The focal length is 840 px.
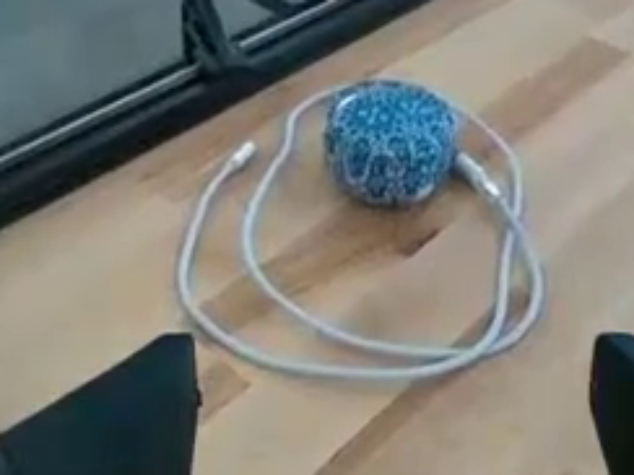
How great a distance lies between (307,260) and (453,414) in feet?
0.333

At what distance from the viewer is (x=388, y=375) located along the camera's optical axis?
345 millimetres

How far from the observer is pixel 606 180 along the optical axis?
44.9cm

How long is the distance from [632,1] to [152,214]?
396mm

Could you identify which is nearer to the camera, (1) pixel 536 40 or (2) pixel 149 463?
(2) pixel 149 463

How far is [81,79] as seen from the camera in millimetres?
2074

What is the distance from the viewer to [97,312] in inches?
14.33

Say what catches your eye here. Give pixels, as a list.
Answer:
- cable (505,253)

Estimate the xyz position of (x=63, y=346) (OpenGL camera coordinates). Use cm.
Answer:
(-10.5, -4.5, -35.0)

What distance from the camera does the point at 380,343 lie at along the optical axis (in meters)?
0.356

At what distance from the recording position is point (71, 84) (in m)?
2.053

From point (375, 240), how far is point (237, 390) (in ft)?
0.357

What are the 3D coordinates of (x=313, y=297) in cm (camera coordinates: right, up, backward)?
(-0.2, -2.7, -37.7)

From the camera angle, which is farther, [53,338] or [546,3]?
[546,3]

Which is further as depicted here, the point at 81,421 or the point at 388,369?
the point at 388,369

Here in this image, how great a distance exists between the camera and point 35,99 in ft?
6.563

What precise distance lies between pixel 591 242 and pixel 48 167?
0.891ft

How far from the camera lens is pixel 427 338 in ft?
1.192
